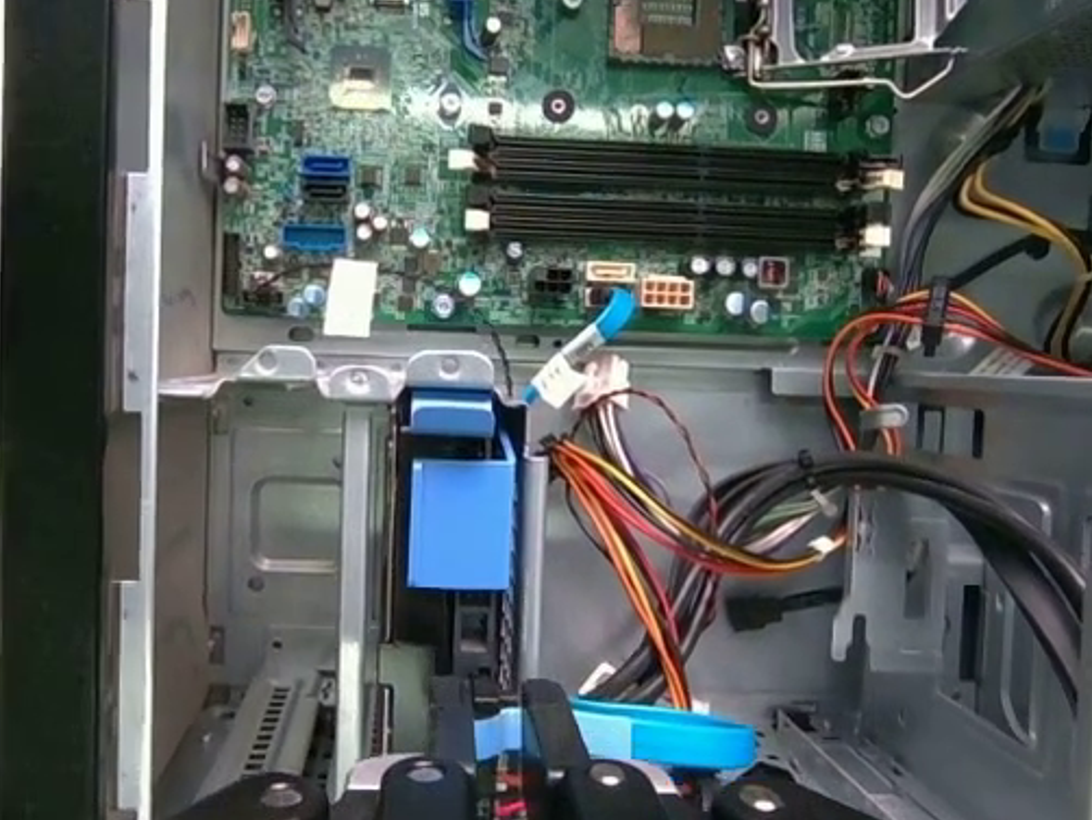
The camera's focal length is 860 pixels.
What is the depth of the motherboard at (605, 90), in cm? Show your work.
Real size ≈ 24.3 cm
Opposite edges: (225, 79), (892, 99)
Size in the image = sqrt((892 - 225)^2 + (99 - 79)^2) = 667 px
Depth = focal length * real size / size in the image = 860 * 24.3 / 667 = 31.3 cm
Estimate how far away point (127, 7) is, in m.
0.155
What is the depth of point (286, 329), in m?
0.317
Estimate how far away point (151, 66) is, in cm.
15.8
